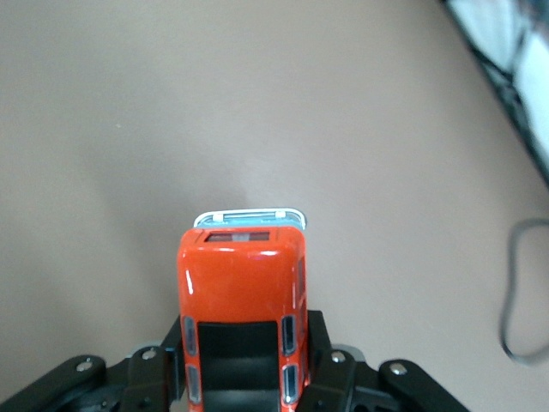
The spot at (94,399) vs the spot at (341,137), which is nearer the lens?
The spot at (94,399).
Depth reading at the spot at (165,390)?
9.5 cm.
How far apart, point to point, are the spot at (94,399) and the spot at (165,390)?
2.6 cm.
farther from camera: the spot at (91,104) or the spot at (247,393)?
The spot at (91,104).
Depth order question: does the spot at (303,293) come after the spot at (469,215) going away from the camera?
No.
